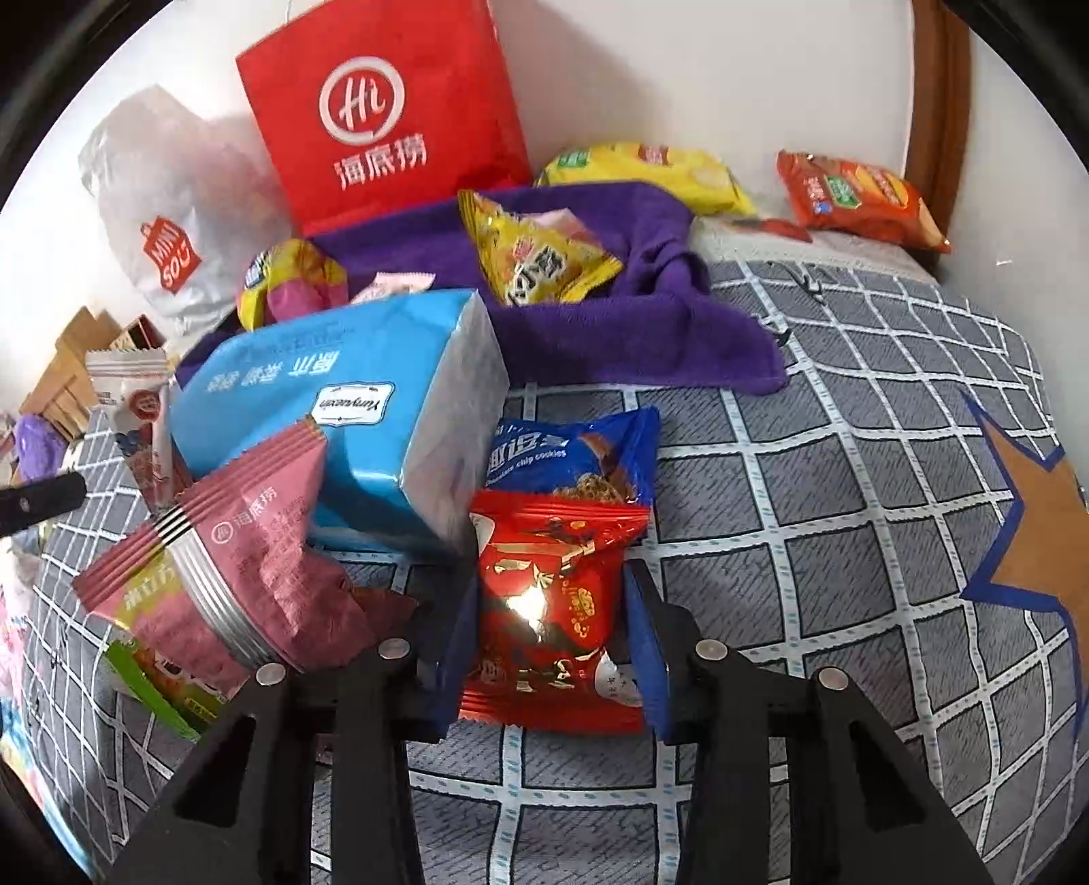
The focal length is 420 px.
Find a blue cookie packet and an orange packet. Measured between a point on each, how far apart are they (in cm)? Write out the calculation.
Blue cookie packet: pixel (579, 452), depth ≈ 13.8 cm
Orange packet: pixel (857, 198), depth ≈ 25.4 cm
Gap in the image plane ≈ 36.9 cm
Depth gap = 25.4 − 13.8 = 11.6 cm
Straight-line distance = √(gap in the image plane² + depth gap²) = √(36.9² + 11.6²) = 38.7 cm
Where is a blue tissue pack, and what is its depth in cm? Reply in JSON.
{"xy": [354, 408], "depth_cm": 10.7}
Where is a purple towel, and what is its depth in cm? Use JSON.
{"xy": [612, 340], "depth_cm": 16.0}
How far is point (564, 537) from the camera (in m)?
0.109
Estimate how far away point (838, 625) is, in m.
0.102
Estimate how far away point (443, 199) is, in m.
0.300
